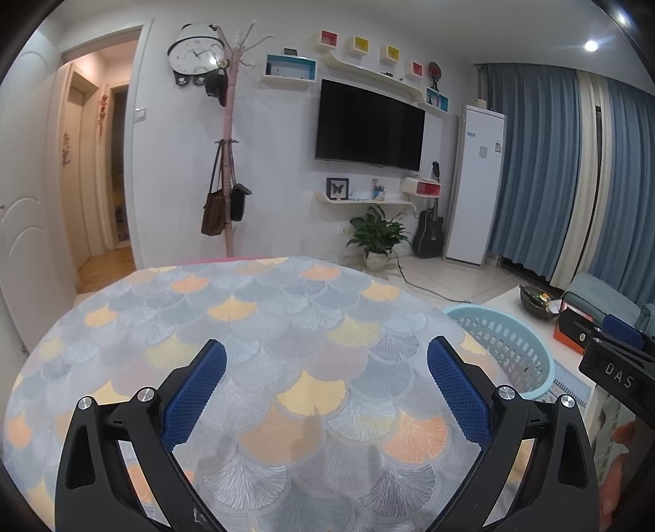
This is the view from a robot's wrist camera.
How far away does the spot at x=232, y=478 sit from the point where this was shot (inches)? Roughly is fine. Approximately 4 inches.
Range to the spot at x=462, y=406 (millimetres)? Approximately 70 millimetres.
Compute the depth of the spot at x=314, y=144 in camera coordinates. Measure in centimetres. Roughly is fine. Approximately 164 centimetres.
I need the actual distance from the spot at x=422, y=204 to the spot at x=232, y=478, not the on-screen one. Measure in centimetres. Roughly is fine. Approximately 259 centimetres.
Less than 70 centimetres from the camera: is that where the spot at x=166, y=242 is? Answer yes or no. No.
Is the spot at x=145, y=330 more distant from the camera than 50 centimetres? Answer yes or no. No.
